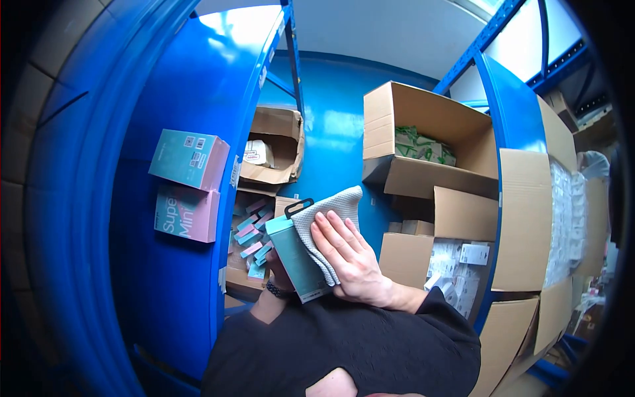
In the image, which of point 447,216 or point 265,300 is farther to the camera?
point 447,216

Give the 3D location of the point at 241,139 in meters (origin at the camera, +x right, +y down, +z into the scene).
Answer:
(-0.170, -0.140, 0.470)

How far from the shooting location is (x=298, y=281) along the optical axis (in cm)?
32.2

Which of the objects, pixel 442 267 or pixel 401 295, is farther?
pixel 442 267

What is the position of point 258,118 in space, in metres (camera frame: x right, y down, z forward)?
(-0.336, -0.499, 1.227)

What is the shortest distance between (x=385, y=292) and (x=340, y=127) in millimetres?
1422

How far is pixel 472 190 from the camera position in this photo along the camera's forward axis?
86.3 centimetres

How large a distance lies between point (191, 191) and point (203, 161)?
0.280ft

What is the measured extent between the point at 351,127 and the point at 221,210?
1360 mm

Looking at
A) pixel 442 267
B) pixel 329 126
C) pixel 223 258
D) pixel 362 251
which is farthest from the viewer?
pixel 329 126

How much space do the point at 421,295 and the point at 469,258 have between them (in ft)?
2.33

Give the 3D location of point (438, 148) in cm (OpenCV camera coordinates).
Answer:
(98.0, -37.0, 133.4)

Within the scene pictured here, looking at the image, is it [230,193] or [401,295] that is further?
[230,193]

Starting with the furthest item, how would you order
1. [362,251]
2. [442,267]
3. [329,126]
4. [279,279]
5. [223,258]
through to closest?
[329,126] → [442,267] → [223,258] → [279,279] → [362,251]

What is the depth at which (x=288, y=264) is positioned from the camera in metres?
0.31

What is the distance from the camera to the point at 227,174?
1.461 ft

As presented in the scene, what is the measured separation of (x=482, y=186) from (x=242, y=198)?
60.91 inches

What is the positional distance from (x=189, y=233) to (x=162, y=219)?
8.9 cm

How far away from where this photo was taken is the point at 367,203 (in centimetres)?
149.0

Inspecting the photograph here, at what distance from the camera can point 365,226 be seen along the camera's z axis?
153.3 centimetres

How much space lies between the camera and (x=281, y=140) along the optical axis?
1.41 m

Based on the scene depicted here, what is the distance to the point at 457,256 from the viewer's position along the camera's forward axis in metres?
0.84

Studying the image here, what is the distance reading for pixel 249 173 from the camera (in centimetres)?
126.7
